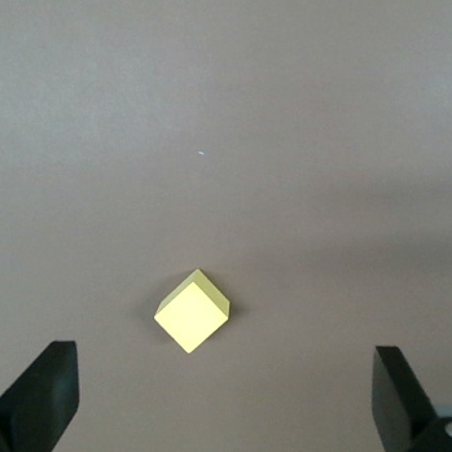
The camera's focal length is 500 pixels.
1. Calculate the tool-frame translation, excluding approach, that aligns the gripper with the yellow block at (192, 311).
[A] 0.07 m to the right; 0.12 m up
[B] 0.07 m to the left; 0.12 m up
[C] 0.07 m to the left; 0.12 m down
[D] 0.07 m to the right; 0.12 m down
[C]
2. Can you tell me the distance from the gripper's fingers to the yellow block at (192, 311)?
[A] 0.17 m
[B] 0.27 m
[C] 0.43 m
[C]
